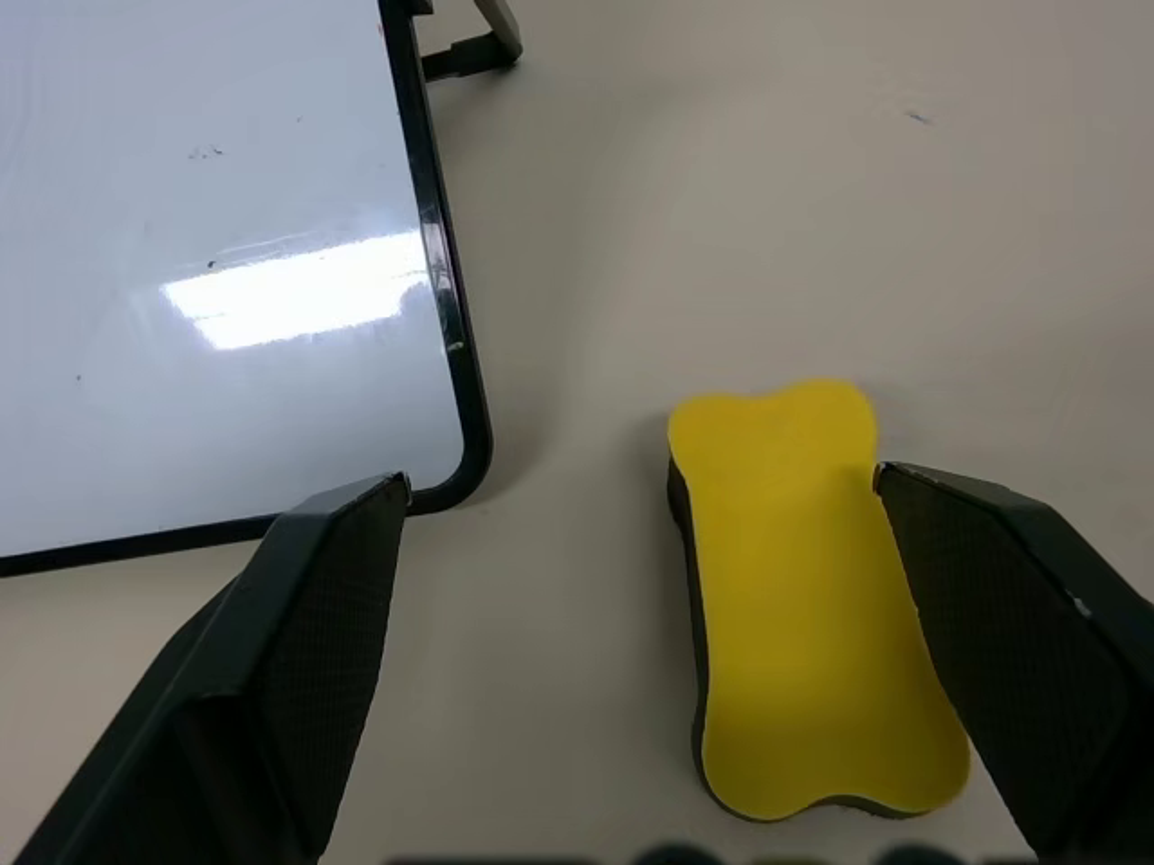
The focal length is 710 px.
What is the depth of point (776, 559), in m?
0.104
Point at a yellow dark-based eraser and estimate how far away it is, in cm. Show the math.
Pixel: (823, 707)
Edges: (795, 386), (836, 802)
Size in pixels = √((836 - 795)² + (802 - 386)²) = 418 px
Real size ≈ 6.1 cm
Distance from the camera = focal length × real size / size in pixels = 710 × 6.1 / 418 = 10.4 cm
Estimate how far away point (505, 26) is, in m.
0.142
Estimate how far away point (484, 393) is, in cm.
12.4
